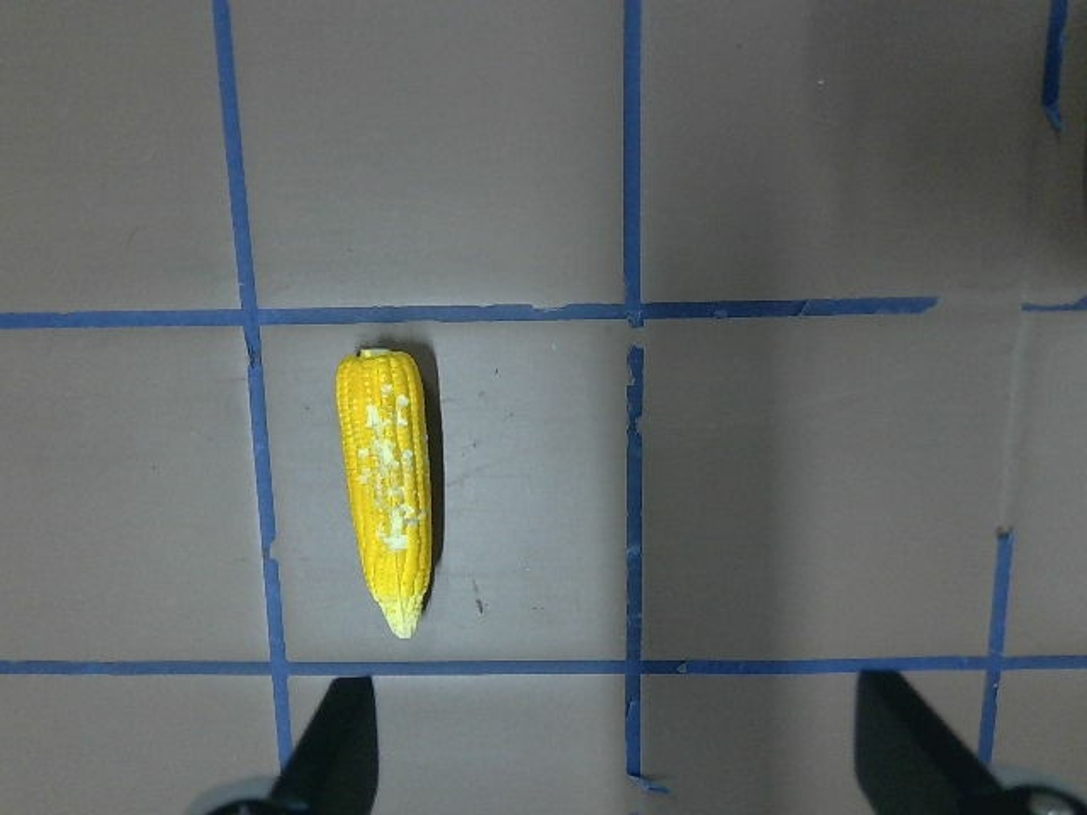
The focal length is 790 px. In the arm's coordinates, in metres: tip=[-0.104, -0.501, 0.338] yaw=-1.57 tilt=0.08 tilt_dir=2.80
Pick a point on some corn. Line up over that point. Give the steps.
Corn: at (379, 386)
Where the gripper would land: (582, 405)
Gap right in the picture ~ -0.115 m
Gap up in the picture ~ 0.021 m
Picture right, in the arm's axes = (cos(yaw), sin(yaw)) = (cos(-1.57), sin(-1.57)) = (0.001, -1.000)
Picture up, in the arm's axes = (-sin(yaw), cos(yaw)) = (1.000, 0.001)
Move = gap right * picture right + gap up * picture up = -0.115 * (0.001, -1.000) + 0.021 * (1.000, 0.001) = (0.021, 0.115) m
Target = tip + move = (-0.104, -0.501) + (0.021, 0.115) = (-0.083, -0.386) m
Distance to move = sqrt(0.021**2 + 0.115**2) = 0.117 m
Lined up before the move (within 0.02 m)? 0.117 >= 0.02, so no
